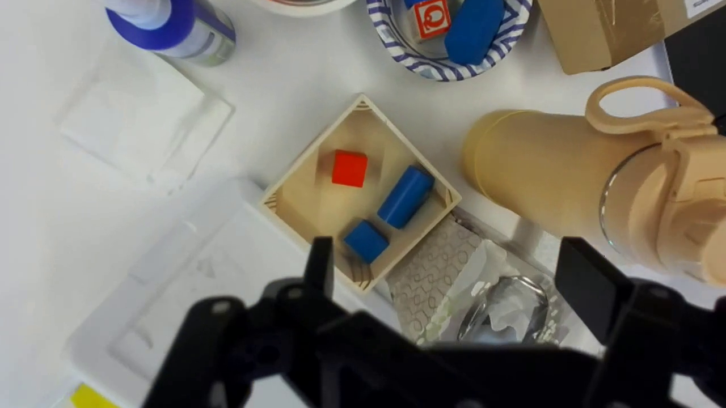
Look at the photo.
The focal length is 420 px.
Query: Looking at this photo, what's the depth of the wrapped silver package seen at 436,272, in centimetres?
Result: Somewhere near 37.4 cm.
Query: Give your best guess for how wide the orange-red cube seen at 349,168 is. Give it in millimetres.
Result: 32 mm, roughly.
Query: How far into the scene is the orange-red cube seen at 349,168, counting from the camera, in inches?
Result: About 15.6 in.
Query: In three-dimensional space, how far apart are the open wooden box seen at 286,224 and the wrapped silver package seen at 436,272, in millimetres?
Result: Best guess: 153 mm.
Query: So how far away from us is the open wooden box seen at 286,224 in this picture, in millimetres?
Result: The camera is 413 mm from the open wooden box seen at 286,224.
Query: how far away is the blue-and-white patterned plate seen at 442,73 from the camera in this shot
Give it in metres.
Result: 0.379 m from the camera.
